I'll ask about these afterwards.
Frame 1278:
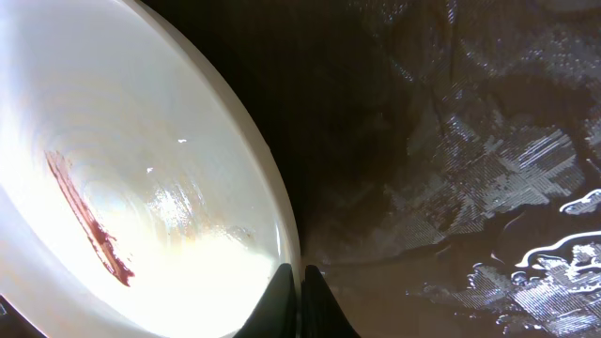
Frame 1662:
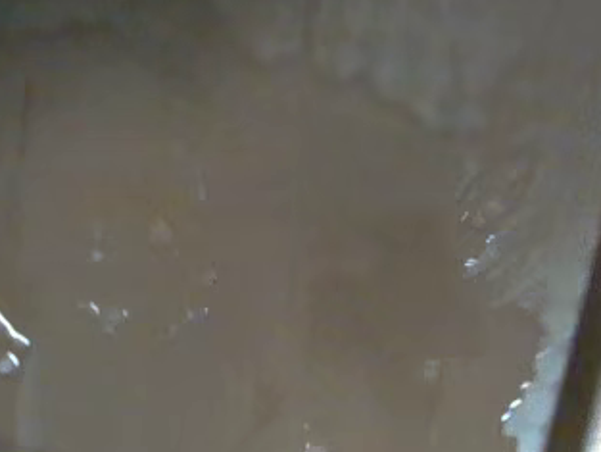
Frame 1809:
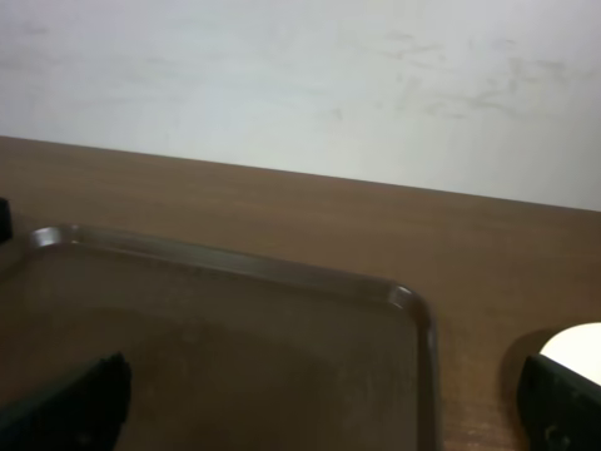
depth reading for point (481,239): 491 mm
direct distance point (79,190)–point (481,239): 522 mm
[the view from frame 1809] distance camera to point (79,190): 548 mm
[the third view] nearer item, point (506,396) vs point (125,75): Point (506,396)
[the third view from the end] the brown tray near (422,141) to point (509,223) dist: 34 mm
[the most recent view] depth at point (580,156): 552 mm
